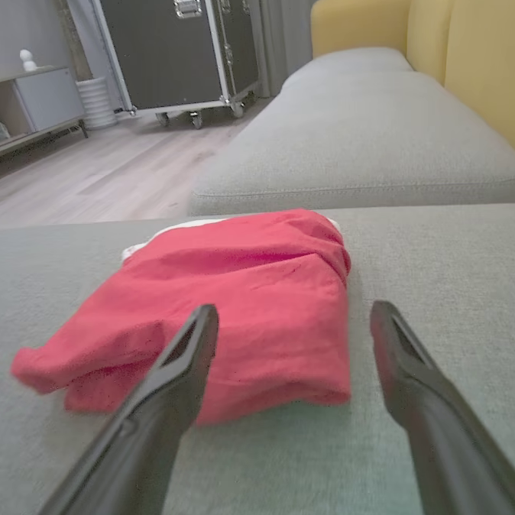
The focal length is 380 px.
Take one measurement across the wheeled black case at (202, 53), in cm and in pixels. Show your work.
True span ≈ 106.9 cm
Opposite edges: (109, 53), (255, 53)
Span in the image = 255 - 109 = 146 px
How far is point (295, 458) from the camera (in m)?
0.17
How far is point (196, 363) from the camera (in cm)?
9.4
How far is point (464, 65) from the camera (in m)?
1.08
